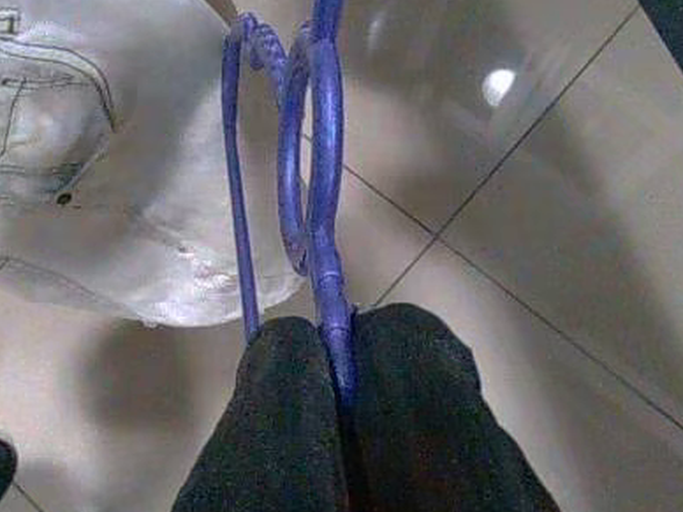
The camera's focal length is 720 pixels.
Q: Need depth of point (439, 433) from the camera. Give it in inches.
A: 2.7 in
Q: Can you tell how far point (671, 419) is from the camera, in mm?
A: 914 mm
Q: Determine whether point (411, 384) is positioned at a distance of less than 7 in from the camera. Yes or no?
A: yes
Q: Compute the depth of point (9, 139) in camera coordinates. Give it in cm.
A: 28.5 cm
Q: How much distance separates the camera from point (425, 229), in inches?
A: 38.1 in
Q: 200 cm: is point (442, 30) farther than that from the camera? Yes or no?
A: no
